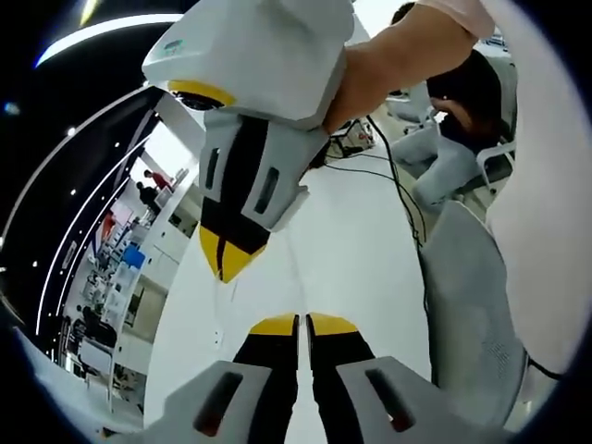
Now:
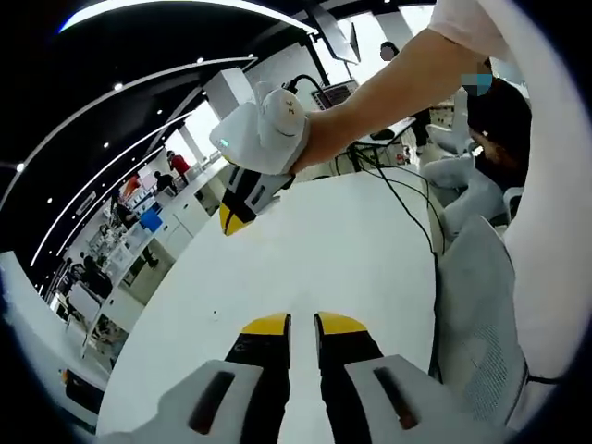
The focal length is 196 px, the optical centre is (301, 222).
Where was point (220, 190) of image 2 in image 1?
[194, 208]
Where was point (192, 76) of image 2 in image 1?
[142, 101]
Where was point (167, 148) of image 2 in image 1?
[133, 178]
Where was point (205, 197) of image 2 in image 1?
[181, 219]
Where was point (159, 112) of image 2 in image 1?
[117, 145]
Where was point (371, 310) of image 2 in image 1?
[362, 313]
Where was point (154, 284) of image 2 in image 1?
[155, 318]
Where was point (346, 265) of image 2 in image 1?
[328, 271]
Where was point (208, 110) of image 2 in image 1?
[165, 130]
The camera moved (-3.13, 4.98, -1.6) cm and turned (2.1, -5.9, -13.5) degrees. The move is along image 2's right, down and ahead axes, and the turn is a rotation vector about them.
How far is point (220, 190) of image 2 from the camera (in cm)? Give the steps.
Match in image 1: (194, 208)
Lens distortion: too large to triangulate
Depth ~ 327.1 cm
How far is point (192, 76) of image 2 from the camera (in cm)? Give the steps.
Match in image 1: (142, 101)
Lens distortion: too large to triangulate
Depth ~ 267.0 cm
